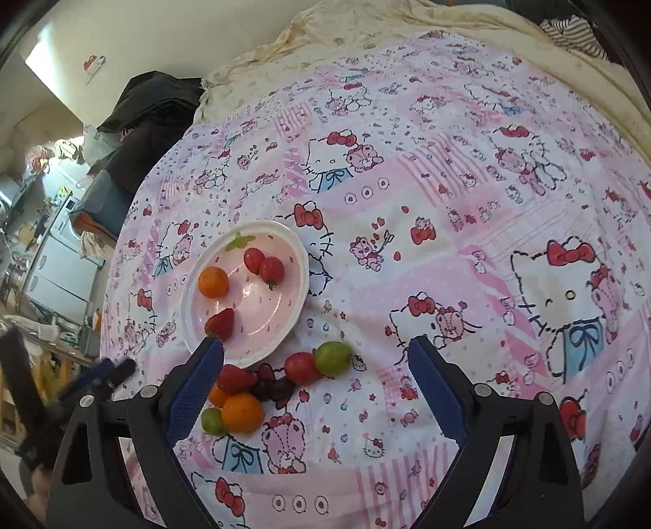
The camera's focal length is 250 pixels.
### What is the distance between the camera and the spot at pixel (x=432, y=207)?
23.7 centimeters

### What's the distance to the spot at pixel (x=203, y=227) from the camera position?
40.3 centimeters

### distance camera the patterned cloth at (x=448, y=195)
23.2 centimeters

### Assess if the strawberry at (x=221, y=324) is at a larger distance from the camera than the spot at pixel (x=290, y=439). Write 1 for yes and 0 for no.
1

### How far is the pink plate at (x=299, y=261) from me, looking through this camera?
28.2 centimeters

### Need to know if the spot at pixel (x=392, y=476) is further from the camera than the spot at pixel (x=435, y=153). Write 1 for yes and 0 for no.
0

